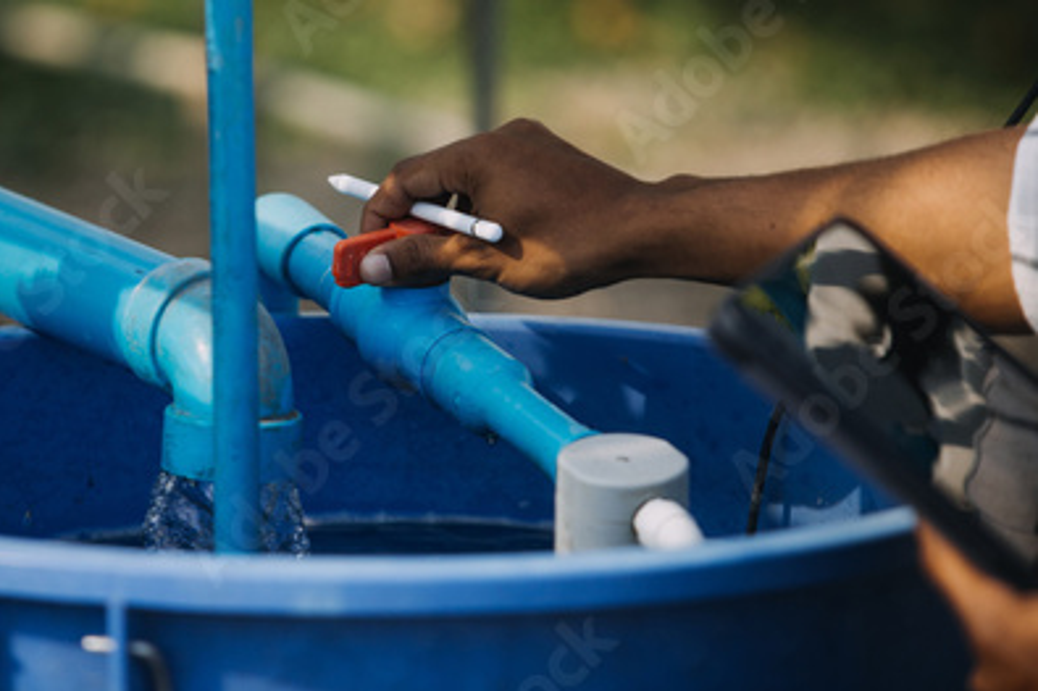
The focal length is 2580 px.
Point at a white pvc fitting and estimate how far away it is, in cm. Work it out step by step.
Location: (613, 487)
Edges: (555, 526), (674, 447)
Size in pixels = sqrt((674 - 555)^2 + (526 - 447)^2) = 143 px
Actual size: about 11.0 cm
Depth = focal length * actual size / size in pixels = 2580 * 11.0 / 143 = 198.5 cm
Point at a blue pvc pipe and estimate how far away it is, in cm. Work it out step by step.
Location: (413, 337)
Edges: (258, 219), (563, 445)
Size in pixels = sqrt((563 - 258)^2 + (445 - 219)^2) = 380 px
Actual size: about 33.5 cm
Depth = focal length * actual size / size in pixels = 2580 * 33.5 / 380 = 227.4 cm
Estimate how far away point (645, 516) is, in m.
1.96
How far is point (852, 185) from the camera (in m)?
2.09
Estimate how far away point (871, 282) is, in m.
1.94
